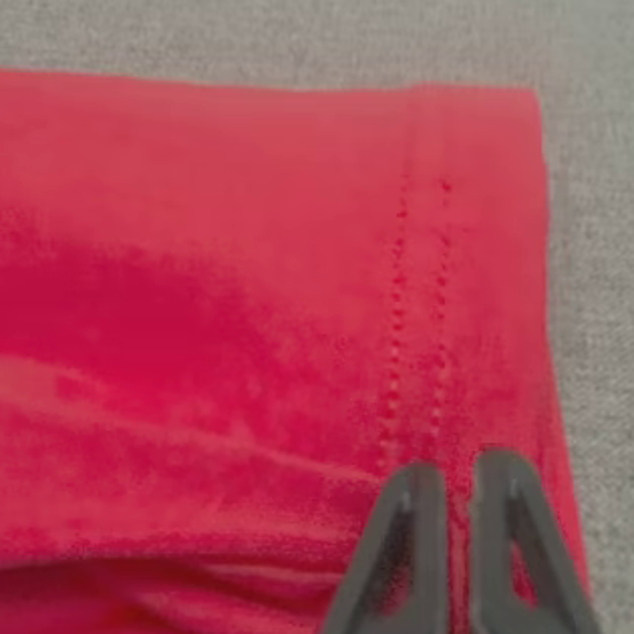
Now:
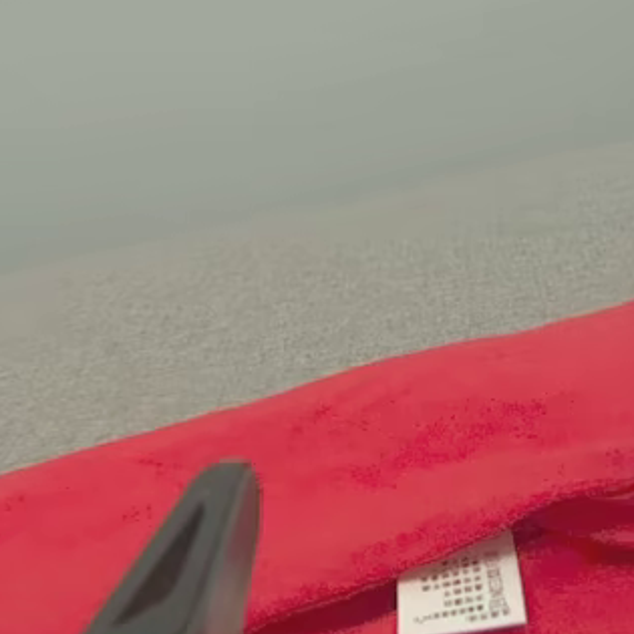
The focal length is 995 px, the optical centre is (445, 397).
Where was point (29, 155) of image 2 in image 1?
out of view
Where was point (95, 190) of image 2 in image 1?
out of view
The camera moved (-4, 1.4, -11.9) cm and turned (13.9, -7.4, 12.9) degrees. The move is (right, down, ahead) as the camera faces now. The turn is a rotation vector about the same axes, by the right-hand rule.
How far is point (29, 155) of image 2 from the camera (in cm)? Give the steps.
In image 1: out of view, so can't triangulate
Estimated depth ≈ 72.5 cm
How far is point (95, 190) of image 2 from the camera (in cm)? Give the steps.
In image 1: out of view, so can't triangulate
Estimated depth ≈ 74.0 cm
